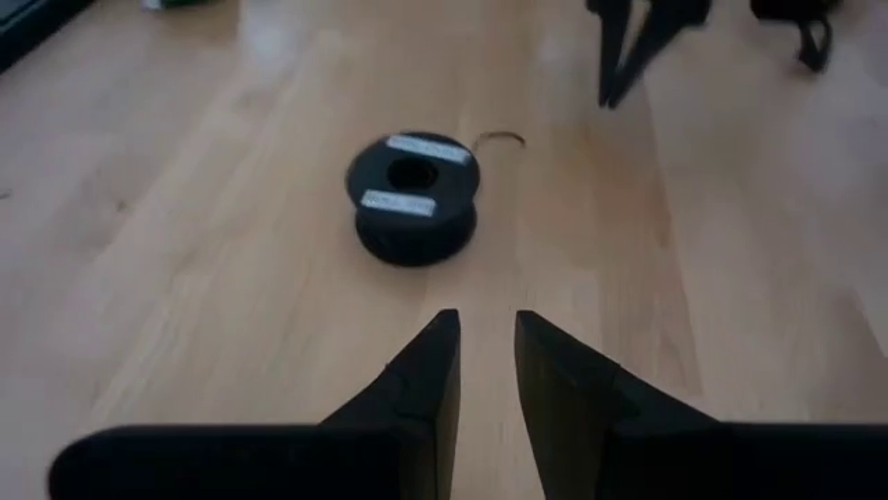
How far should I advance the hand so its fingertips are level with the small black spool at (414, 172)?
About 5.4 in.
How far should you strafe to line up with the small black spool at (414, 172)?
Left 1.1 in.
